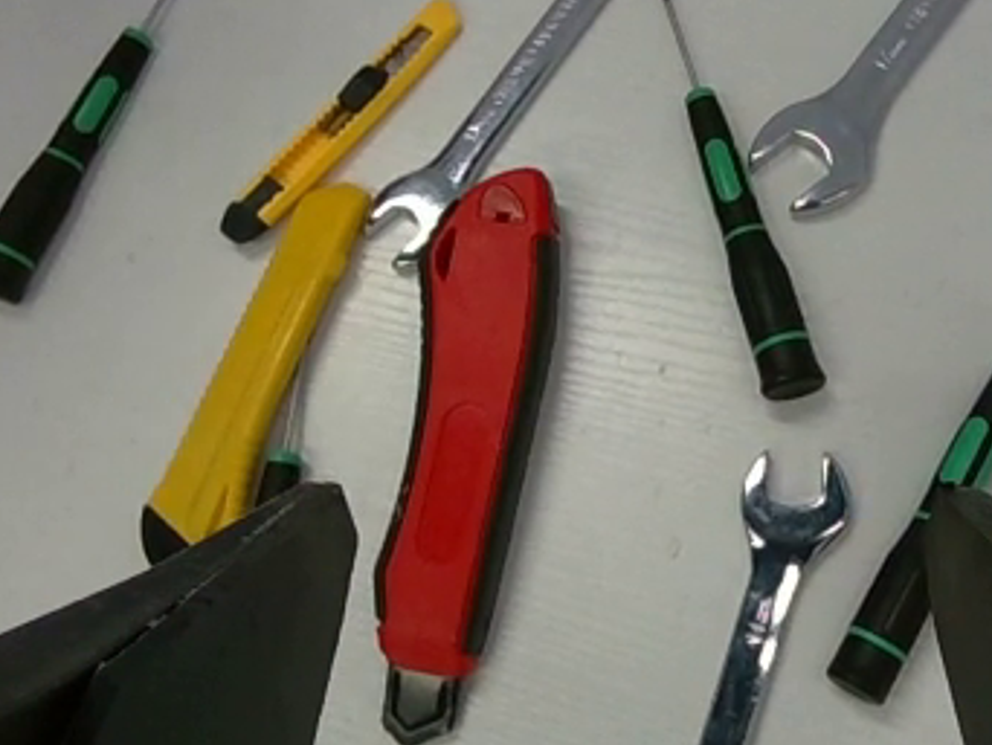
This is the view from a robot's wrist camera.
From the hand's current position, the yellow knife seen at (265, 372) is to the left.
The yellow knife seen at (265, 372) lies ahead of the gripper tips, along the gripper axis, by 13 centimetres.
